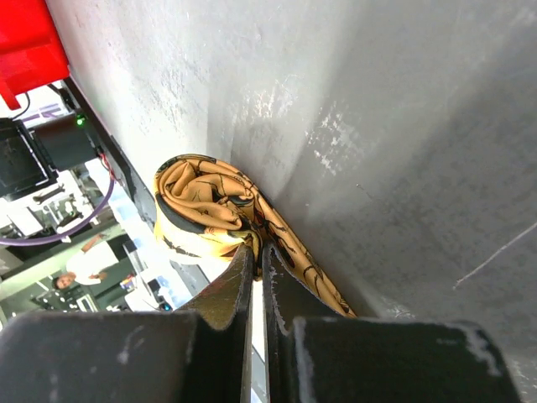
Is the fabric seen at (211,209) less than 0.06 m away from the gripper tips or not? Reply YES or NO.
YES

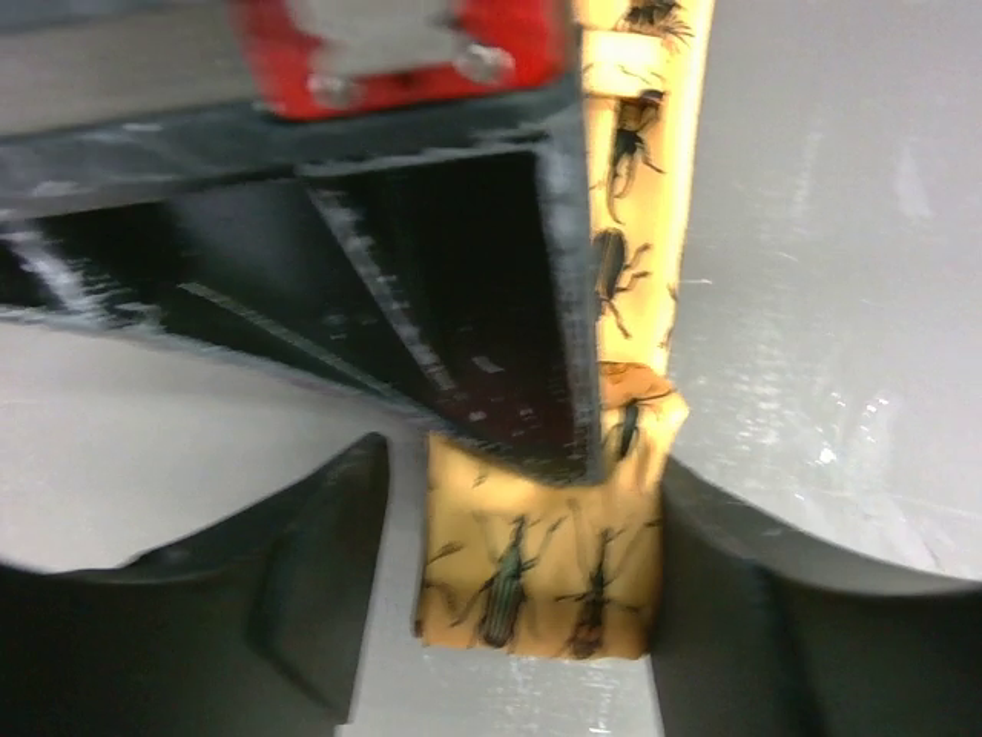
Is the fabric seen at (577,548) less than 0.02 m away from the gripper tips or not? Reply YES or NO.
NO

